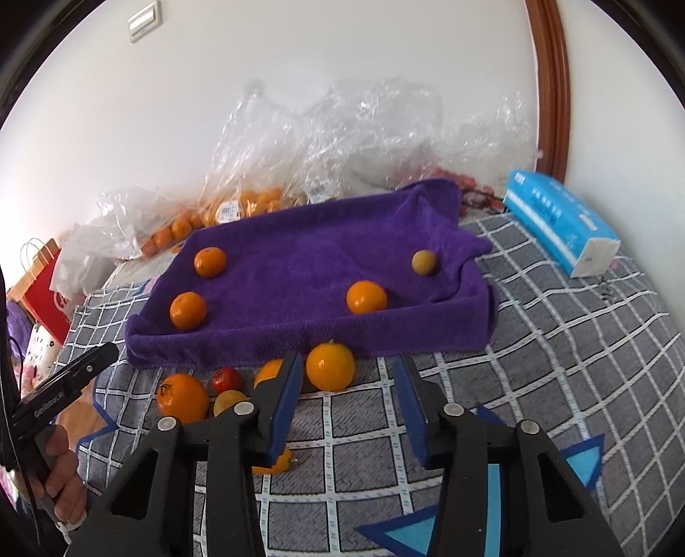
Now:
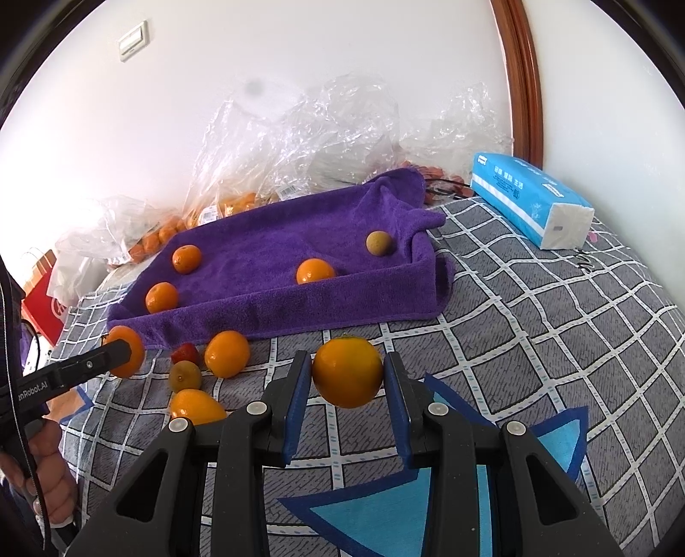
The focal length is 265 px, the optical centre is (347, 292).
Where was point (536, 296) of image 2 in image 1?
[569, 329]
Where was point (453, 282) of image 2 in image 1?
[498, 311]
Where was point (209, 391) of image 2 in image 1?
hidden
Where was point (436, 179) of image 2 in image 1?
[470, 190]
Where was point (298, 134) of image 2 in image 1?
[332, 133]
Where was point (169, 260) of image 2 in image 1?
[191, 263]
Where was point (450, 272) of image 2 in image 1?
[496, 301]
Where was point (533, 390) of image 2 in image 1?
[565, 419]
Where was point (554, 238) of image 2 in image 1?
[584, 268]
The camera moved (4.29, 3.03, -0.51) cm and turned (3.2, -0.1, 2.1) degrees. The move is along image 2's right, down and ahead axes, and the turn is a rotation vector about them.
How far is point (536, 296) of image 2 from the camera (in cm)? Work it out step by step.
Same point in image 1: (569, 329)
Lens distortion: too large to triangulate
Depth by eye ~ 16.5 cm
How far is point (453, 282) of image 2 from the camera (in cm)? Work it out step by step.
Same point in image 1: (498, 311)
Lens distortion: too large to triangulate
Depth by eye ~ 20.0 cm
